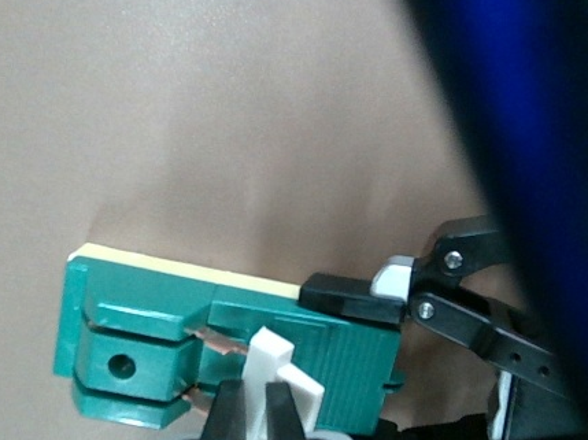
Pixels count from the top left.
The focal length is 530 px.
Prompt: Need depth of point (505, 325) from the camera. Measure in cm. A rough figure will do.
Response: 16 cm

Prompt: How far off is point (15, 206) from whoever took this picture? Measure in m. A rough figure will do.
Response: 0.20 m

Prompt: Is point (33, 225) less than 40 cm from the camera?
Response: yes

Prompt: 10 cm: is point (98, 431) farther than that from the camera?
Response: yes

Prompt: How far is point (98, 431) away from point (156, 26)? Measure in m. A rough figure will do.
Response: 0.16 m

